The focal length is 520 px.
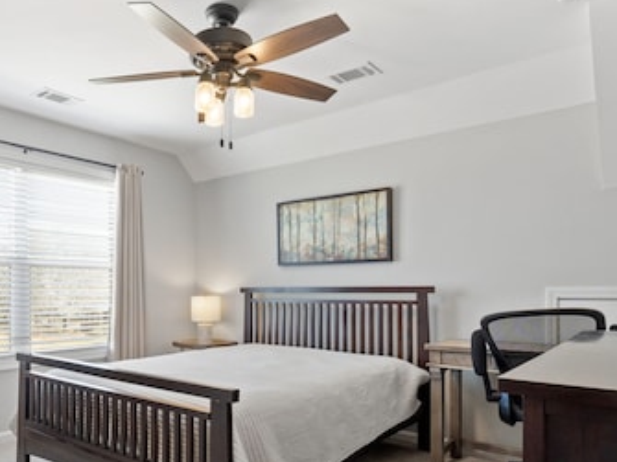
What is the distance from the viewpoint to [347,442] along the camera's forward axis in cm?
291

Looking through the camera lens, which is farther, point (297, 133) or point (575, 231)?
point (297, 133)

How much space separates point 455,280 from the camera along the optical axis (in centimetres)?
418

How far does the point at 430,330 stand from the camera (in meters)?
4.21

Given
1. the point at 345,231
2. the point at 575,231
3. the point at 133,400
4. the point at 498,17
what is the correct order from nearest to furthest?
the point at 133,400 → the point at 498,17 → the point at 575,231 → the point at 345,231

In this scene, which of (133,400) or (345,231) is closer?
(133,400)

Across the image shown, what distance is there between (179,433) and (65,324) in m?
2.47

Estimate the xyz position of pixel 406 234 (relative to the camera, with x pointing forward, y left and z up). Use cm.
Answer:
(441, -75, -5)

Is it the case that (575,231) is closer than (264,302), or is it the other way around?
(575,231)

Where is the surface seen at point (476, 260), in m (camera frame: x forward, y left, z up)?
(4.13, -1.21, -0.24)

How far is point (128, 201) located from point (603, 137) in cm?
362

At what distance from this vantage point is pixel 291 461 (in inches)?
95.9

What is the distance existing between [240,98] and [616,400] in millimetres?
2093

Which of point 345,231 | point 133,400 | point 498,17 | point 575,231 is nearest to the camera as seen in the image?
point 133,400

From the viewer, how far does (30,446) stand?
9.43 ft

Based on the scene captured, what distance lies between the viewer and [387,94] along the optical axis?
4.17 meters

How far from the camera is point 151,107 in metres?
4.04

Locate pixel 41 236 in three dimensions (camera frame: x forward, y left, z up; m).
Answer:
(4.08, 2.26, -0.04)

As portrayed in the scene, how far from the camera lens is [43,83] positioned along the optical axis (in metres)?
3.50

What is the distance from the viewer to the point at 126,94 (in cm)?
375

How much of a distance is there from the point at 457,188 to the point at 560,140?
705mm

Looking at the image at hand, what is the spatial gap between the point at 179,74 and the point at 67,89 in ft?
4.98

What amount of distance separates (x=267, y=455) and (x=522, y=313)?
68.0 inches
